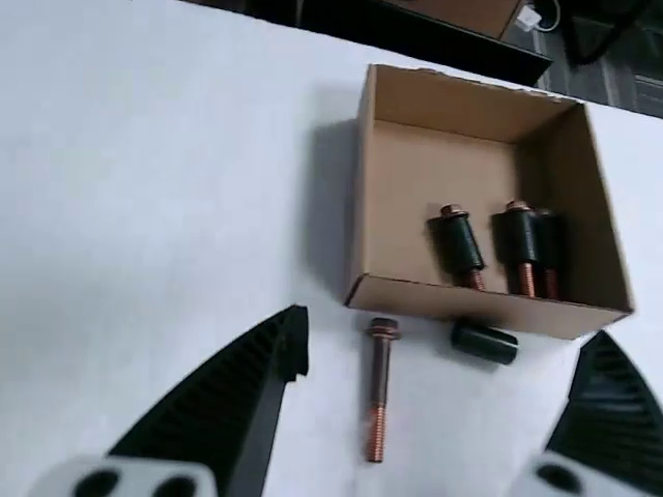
From where the camera stands, is the cardboard box at <414, 167> or the loose bolt at <380, 388> closer?
Answer: the loose bolt
How far away from the viewer does the point at <35, 258> sit?
Answer: 0.26 meters
Between the point at <561, 466> and the point at <190, 225>, which is further from where the shot was taken?
Answer: the point at <190, 225>
Along the viewing direction, how far away is the point at <592, 472>?
Answer: 0.07 meters
Compare the depth of the point at <554, 326> and the point at <9, 30>; which is closer to the camera?
Answer: the point at <554, 326>
From this vantage point, how far off is the point at <496, 223>?
Answer: 0.32 meters
If I drew a straight line from the cardboard box at <414, 167> to the loose bolt at <380, 388>, how long would it be?
Answer: 0.16 meters
